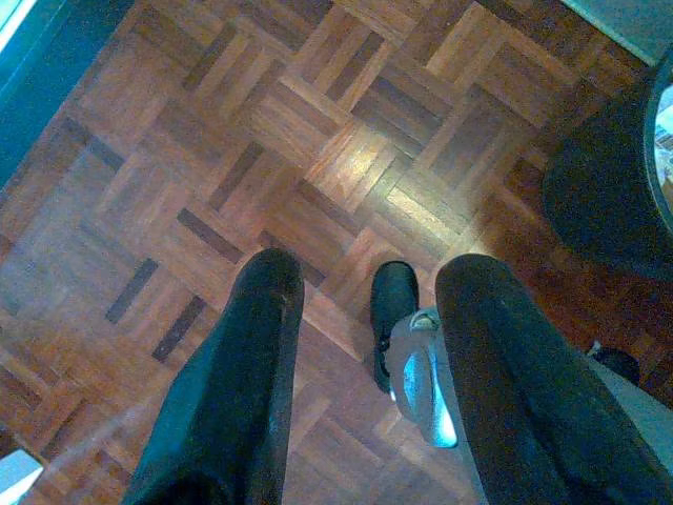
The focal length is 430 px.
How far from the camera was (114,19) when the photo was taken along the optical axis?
2.126 ft

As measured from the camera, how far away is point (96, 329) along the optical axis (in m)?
0.670

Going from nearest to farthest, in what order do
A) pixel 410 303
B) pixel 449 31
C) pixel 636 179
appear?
pixel 636 179 → pixel 410 303 → pixel 449 31

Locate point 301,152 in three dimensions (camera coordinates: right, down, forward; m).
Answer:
(-0.058, -0.151, 0.650)

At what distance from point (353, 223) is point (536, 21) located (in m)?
0.403

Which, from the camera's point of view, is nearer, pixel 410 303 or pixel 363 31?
pixel 410 303

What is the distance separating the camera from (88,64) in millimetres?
663

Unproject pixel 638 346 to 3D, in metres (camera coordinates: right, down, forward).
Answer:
(0.440, 0.140, 0.625)

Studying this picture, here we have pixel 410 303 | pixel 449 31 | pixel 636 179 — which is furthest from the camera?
pixel 449 31

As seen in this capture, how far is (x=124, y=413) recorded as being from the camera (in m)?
0.667

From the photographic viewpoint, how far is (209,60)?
0.656m

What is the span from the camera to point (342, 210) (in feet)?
2.126

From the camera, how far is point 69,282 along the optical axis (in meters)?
0.673

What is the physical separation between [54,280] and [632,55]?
0.944 meters

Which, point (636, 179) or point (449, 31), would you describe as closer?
point (636, 179)

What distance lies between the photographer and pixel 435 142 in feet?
2.102

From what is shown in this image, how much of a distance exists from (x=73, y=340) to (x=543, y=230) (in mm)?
745

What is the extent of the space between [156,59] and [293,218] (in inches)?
12.92

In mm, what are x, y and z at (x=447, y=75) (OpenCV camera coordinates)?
(161, -264, 638)

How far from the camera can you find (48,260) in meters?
0.676

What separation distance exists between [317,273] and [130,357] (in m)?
0.321

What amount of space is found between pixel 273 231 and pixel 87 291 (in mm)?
311

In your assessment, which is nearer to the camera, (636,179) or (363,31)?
(636,179)
